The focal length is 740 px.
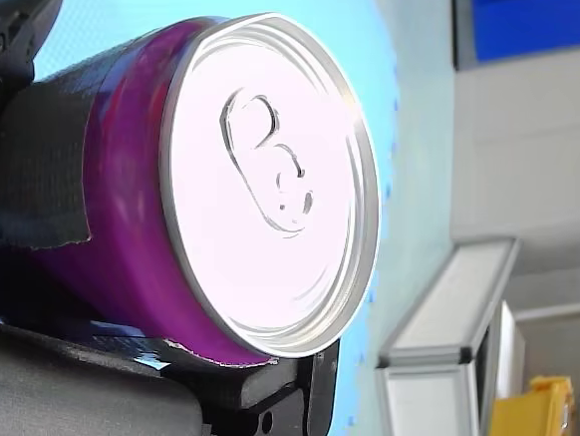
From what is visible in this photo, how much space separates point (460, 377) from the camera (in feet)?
4.43

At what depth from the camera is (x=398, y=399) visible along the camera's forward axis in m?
1.42

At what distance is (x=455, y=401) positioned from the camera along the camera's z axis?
4.493 feet

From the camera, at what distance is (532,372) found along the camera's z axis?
1.80 meters

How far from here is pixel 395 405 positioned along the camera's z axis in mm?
1432
